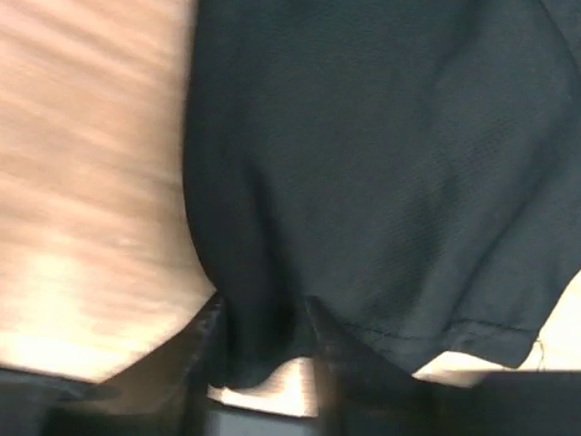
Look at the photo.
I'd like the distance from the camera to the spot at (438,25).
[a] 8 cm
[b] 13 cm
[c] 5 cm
[b]
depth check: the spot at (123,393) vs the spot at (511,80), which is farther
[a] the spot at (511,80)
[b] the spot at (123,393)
[a]
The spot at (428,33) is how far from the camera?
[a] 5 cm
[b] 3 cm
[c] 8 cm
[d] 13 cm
[d]
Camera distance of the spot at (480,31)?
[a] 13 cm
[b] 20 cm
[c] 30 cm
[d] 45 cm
[a]
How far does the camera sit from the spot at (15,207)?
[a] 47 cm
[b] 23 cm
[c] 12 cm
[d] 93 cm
[c]
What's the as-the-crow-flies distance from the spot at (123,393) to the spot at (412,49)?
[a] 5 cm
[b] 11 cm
[b]
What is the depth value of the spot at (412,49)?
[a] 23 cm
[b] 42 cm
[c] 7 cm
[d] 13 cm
[d]
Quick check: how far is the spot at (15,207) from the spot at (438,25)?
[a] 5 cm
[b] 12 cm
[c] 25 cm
[b]
